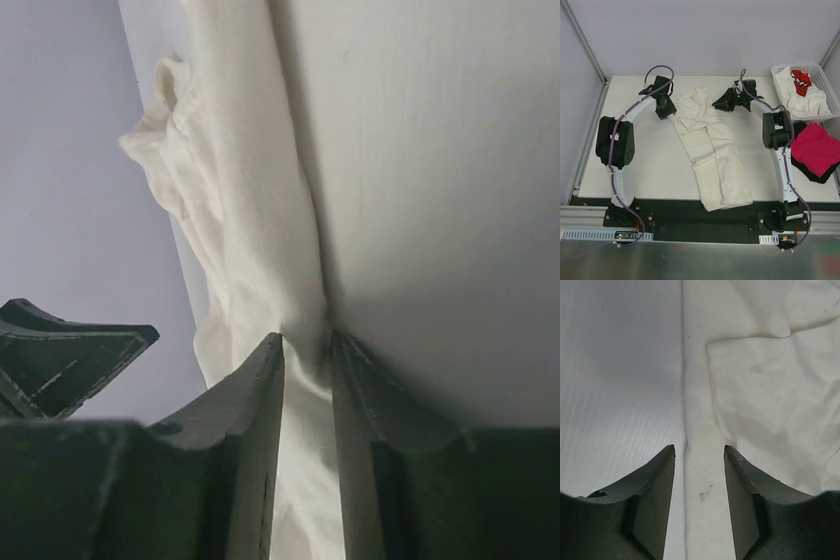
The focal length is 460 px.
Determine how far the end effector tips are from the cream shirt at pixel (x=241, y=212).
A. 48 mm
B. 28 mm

A. 48 mm

